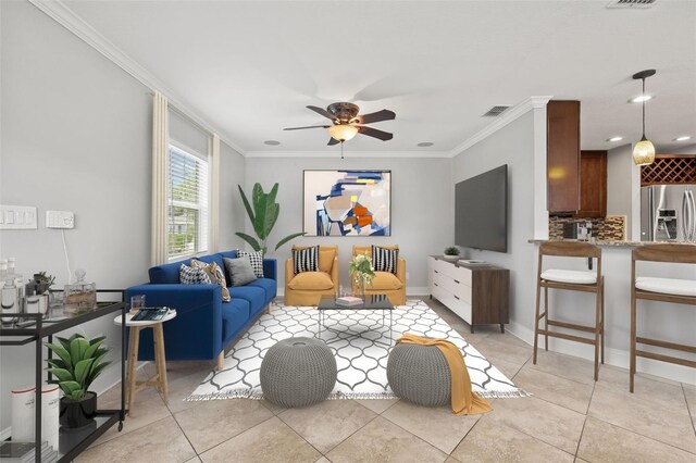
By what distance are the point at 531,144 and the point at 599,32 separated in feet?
3.99

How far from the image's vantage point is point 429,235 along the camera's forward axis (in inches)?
208

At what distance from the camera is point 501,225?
3.61 meters

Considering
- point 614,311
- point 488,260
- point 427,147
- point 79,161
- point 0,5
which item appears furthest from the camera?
point 427,147

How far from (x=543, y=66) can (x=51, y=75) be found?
3.57 meters

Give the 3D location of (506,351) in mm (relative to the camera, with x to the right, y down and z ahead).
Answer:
(1563, 1187, 2908)

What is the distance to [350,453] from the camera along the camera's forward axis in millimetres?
1544

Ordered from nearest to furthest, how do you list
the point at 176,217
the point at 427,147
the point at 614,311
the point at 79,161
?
the point at 79,161, the point at 614,311, the point at 176,217, the point at 427,147

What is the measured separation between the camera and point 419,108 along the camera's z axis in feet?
10.9

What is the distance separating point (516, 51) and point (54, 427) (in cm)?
368

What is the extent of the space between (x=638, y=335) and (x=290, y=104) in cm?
389

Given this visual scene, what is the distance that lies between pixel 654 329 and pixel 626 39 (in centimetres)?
226

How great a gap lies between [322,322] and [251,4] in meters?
3.17

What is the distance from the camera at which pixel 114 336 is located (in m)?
2.36

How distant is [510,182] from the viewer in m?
3.54

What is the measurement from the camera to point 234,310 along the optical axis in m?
2.63

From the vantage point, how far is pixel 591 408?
6.43 feet

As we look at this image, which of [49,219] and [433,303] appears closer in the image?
[49,219]

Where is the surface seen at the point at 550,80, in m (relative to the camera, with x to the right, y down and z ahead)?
(1.86, -1.38, 2.70)

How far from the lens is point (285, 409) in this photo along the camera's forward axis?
194 cm

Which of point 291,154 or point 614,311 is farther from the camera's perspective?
point 291,154

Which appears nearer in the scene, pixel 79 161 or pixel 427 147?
pixel 79 161

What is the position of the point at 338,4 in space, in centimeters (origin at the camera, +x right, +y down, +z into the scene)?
(-6, -139, 181)
